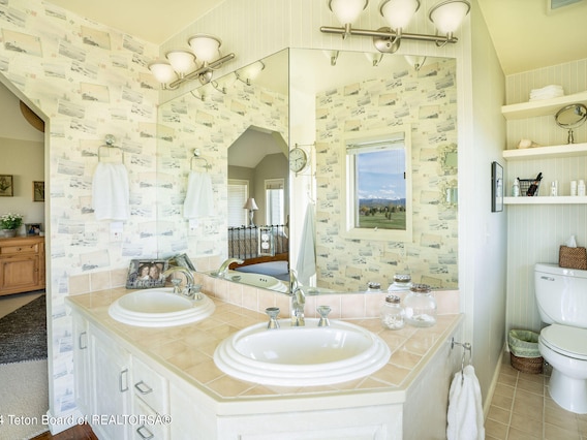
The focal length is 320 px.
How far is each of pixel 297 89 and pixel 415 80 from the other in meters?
0.61

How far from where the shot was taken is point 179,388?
1074mm

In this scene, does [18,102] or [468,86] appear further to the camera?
[18,102]

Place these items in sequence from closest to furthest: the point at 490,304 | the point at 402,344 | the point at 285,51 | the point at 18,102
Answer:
the point at 402,344 → the point at 285,51 → the point at 490,304 → the point at 18,102

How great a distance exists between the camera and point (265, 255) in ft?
5.69

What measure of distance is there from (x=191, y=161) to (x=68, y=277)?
102 centimetres

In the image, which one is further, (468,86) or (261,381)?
(468,86)

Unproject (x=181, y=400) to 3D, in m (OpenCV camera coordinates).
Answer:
(-0.37, 0.60, 1.08)

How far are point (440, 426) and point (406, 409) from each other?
0.59 m

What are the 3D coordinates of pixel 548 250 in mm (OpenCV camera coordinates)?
(2215, 264, 2761)

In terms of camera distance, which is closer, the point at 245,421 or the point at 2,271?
the point at 245,421

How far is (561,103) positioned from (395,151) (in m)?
1.77

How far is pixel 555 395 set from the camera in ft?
7.25

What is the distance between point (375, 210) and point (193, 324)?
1046 millimetres

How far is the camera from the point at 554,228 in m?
2.74

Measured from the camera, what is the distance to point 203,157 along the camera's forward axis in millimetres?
2080

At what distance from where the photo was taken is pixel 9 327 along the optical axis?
3.70 m

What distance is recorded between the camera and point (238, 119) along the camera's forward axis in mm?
1862

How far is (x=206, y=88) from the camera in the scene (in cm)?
203

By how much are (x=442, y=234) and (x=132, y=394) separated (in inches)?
63.3

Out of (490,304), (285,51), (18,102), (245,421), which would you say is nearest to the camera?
(245,421)

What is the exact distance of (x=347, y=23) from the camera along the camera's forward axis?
1.46 metres

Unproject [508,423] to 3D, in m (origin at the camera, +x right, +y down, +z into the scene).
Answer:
(1.34, 1.27, 1.98)
